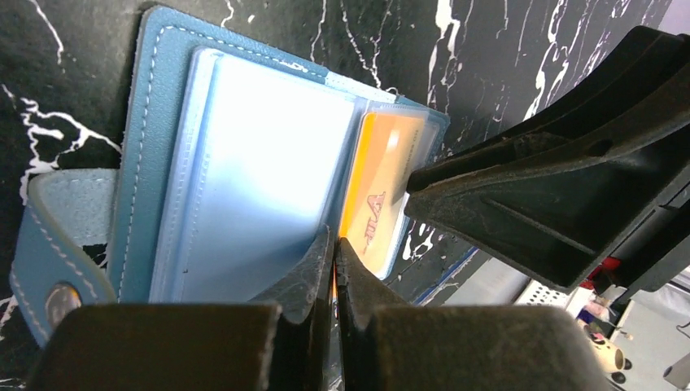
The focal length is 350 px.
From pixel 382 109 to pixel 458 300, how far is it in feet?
1.142

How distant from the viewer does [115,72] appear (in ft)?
0.265

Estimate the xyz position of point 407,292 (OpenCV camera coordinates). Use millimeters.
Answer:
(58, 78, 295)

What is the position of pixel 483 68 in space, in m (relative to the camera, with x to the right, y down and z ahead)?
(0.083, -0.074, 0.199)

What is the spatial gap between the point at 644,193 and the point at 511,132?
0.059 m

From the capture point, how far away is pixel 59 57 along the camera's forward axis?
0.073 metres

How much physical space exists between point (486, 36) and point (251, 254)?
0.164m

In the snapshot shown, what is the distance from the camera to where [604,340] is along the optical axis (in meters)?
2.725

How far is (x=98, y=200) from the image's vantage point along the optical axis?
9.0 cm

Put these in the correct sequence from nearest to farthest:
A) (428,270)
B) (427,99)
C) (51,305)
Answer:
1. (51,305)
2. (427,99)
3. (428,270)

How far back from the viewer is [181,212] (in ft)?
0.342

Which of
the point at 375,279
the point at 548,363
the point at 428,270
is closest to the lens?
the point at 548,363

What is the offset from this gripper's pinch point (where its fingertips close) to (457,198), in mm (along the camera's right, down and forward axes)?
(55, -18, 7)

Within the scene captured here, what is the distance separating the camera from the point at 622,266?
148 millimetres

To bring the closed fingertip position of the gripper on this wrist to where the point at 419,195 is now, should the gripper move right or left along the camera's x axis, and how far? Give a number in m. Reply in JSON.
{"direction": "right", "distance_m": 0.040}

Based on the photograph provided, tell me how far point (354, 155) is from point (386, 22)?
2.04 inches

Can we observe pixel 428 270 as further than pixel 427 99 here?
Yes

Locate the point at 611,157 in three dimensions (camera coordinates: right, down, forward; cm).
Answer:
(9.5, -1.4, 12.1)

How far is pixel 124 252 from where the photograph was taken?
0.325 feet

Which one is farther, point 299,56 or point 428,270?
point 428,270

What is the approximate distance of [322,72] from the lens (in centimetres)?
12.2

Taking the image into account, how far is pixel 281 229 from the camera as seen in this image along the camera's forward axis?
13.4cm

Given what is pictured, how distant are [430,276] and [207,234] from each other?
243mm

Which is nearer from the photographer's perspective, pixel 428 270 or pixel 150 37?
pixel 150 37

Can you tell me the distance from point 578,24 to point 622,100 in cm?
17.0

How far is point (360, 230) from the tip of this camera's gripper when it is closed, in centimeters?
2.6

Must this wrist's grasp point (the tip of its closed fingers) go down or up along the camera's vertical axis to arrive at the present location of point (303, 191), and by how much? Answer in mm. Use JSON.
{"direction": "up", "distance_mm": 21}
